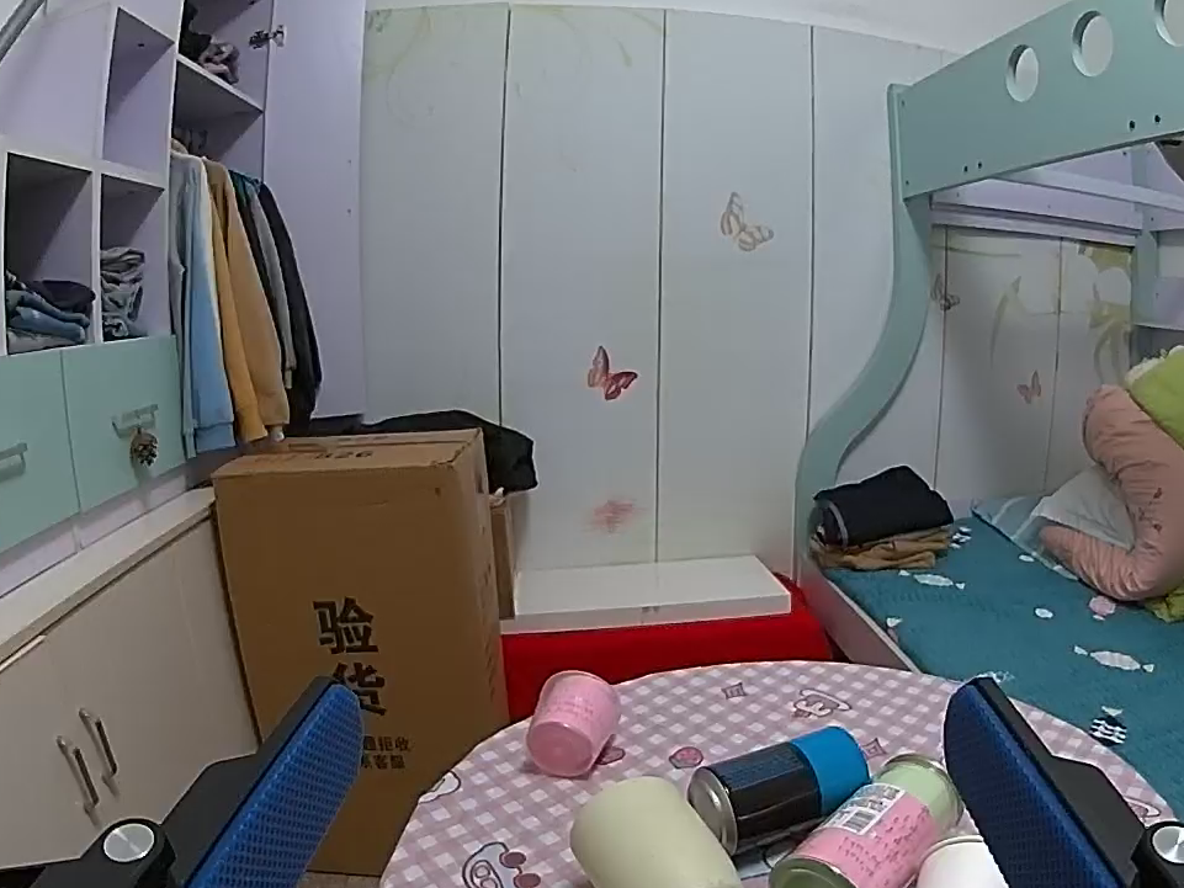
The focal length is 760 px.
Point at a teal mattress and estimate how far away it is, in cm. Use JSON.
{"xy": [1146, 654], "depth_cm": 121.3}
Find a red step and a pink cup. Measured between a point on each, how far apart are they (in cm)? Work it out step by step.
Red step: at (665, 648), depth ≈ 161.1 cm
Pink cup: at (573, 722), depth ≈ 54.9 cm
Offset across the image ≈ 21.1 cm
Depth offset = 161.1 − 54.9 = 106.2 cm
Straight-line distance = √(offset across the image² + depth offset²) = √(21.1² + 106.2²) = 108.3 cm
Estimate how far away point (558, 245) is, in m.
1.783
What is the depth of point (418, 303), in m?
1.758
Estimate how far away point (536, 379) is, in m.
1.842
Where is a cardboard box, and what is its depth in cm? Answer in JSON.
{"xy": [370, 617], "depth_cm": 116.8}
